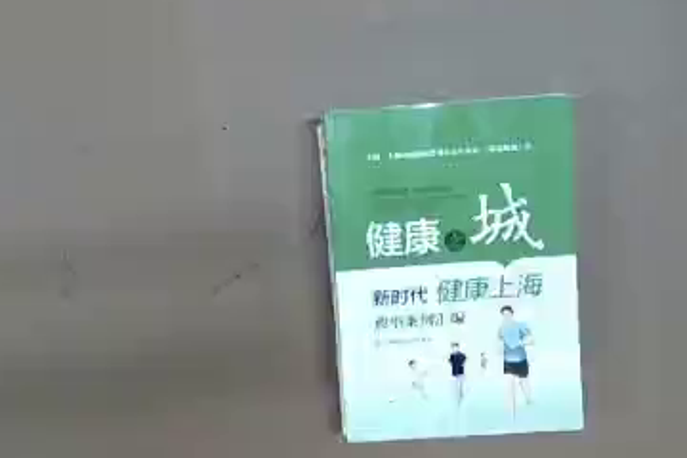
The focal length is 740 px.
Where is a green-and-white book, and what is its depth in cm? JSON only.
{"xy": [453, 270], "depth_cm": 52.4}
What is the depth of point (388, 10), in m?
0.547
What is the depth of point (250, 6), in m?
0.547
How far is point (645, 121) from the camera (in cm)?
55.6
